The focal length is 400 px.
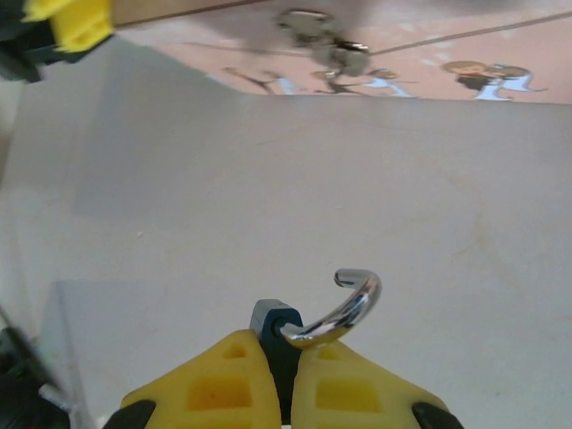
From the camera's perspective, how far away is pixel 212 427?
0.192 feet

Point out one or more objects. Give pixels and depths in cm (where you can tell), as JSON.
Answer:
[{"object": "pink tin", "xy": [522, 34]}, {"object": "pale table", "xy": [260, 195], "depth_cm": 22.8}, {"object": "padlock", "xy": [272, 322], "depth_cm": 9.0}]

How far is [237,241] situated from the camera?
0.770 ft

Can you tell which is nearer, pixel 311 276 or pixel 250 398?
pixel 250 398

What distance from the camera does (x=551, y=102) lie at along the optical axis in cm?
14.2

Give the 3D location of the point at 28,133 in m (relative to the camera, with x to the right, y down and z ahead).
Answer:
(-0.330, -0.104, 0.496)

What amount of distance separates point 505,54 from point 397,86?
5.1 cm

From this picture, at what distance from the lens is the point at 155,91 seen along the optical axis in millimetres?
314

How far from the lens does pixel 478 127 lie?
15.9 centimetres

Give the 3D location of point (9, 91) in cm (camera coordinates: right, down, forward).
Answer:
(-39.1, -17.4, 54.6)

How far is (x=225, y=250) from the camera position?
24.1 centimetres

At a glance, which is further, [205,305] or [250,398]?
[205,305]

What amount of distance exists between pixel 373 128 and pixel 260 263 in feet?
0.309

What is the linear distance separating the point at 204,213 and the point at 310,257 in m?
0.088

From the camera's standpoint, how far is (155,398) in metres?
0.064

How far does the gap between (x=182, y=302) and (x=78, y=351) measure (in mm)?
152

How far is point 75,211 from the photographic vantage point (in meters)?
0.379

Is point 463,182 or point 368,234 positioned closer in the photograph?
point 463,182
